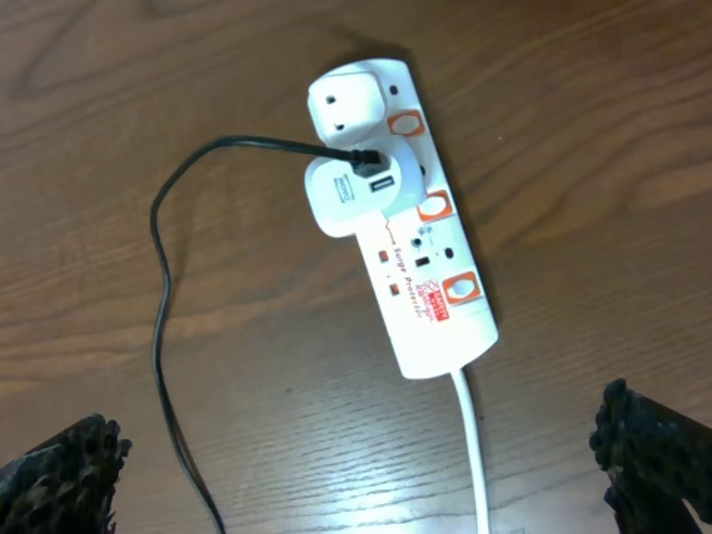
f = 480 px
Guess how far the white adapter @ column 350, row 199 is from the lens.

Its depth is about 0.277 m.

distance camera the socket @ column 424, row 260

Its depth is about 0.302 m.

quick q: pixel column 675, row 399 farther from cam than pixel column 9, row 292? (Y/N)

N

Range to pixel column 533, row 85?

Somewhere near 0.312 m.

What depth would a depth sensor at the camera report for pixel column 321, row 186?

Looks like 0.281 m.

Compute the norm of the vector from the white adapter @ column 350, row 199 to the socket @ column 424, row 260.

They're about 0.063 m apart.

